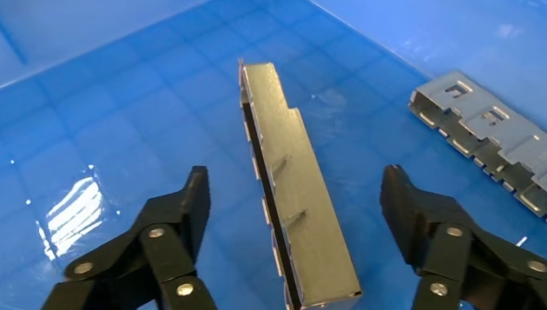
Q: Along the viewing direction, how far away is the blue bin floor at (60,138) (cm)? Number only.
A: 21.2
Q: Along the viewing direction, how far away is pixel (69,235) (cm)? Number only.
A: 17.6
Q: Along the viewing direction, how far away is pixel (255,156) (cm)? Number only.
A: 19.6
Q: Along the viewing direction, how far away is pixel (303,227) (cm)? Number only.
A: 14.4
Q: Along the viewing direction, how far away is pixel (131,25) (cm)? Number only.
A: 26.5
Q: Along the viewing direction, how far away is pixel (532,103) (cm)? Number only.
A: 19.3
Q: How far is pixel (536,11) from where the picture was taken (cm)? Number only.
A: 17.5
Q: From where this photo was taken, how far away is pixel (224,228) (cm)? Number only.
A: 17.6
